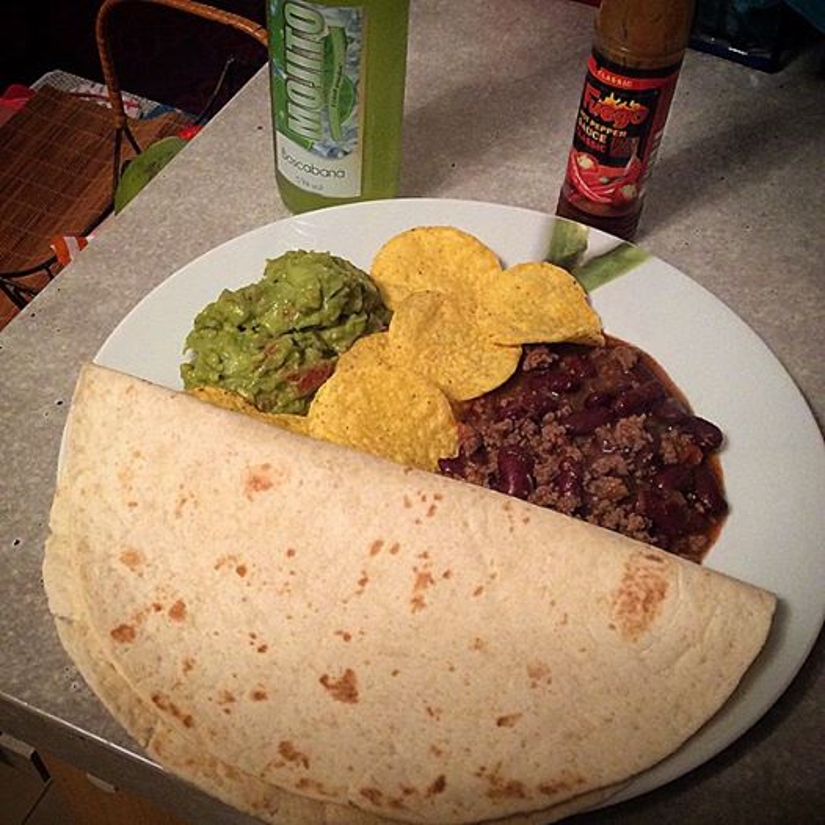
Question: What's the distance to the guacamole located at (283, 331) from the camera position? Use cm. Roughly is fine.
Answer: Approx. 52cm

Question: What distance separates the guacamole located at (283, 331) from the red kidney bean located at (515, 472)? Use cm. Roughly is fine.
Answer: Approx. 10cm

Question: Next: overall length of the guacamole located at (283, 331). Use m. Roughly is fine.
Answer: Approx. 0.08m

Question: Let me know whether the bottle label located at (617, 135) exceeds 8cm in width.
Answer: No

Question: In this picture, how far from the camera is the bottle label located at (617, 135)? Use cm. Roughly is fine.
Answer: Approx. 56cm

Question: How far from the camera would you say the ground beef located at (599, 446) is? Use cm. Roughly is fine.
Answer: Approx. 53cm

